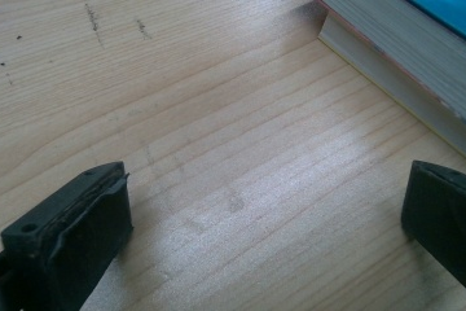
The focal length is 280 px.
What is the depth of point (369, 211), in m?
0.099
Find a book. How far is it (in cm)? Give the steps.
Location: (436, 74)
Opposite edges: (405, 107), (460, 38)
Span in pixels = sqrt((460 - 405)**2 + (107 - 38)**2) = 88 px
Real span ~ 3.3 cm
Depth = focal length * real span / span in pixels = 280 * 3.3 / 88 = 10.5 cm
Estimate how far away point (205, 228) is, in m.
0.097
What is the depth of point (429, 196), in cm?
7.5
